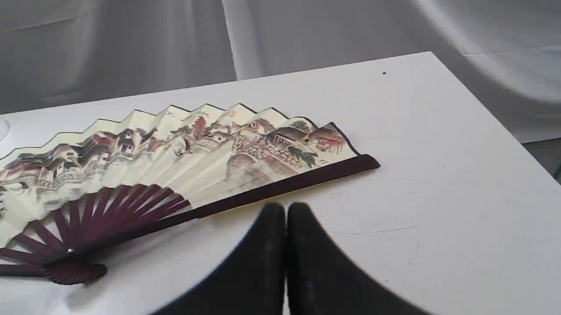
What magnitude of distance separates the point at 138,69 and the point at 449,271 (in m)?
1.25

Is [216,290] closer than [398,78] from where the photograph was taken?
Yes

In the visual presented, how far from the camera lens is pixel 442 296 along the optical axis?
0.981 ft

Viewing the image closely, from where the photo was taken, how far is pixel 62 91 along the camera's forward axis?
56.49 inches

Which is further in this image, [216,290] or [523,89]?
[523,89]

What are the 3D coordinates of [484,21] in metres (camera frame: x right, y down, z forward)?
(0.682, -0.382, 1.345)

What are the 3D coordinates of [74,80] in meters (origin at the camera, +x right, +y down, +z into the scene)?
(-0.741, -0.192, 1.409)

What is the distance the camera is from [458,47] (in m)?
1.38

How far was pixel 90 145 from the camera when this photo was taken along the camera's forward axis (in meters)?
0.57

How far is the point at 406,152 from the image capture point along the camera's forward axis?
45.0 cm

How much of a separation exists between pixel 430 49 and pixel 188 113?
1.03 metres

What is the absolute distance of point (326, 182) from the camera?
0.43 m

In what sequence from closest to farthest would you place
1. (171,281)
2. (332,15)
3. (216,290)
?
(216,290) → (171,281) → (332,15)

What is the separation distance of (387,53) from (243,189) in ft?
3.48

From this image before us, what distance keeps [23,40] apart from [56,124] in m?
0.91

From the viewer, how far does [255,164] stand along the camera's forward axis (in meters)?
0.46

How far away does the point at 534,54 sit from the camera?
4.684 feet

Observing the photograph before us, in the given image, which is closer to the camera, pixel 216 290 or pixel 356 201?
pixel 216 290

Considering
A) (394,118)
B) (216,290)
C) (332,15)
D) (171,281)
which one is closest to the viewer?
(216,290)

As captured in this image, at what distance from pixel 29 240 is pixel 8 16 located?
47.21 inches

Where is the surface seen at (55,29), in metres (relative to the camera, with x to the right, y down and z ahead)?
(-0.754, -0.349, 1.318)

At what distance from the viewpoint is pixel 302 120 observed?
0.53 meters

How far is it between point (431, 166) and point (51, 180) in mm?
462
